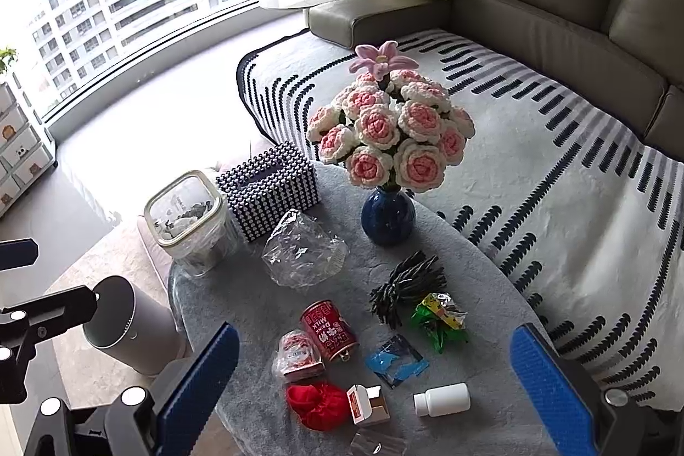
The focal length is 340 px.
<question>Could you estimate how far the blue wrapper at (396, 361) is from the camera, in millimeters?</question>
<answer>Roughly 532 millimeters</answer>
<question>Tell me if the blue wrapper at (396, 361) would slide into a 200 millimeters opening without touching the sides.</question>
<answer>Yes</answer>
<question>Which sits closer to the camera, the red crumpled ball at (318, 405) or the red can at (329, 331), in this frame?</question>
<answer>The red crumpled ball</answer>
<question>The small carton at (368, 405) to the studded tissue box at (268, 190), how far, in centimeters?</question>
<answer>Roughly 41.8 centimeters</answer>
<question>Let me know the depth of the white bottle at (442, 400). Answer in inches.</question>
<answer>Roughly 18.0 inches</answer>
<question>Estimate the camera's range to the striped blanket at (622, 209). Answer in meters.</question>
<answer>Roughly 0.693 meters</answer>
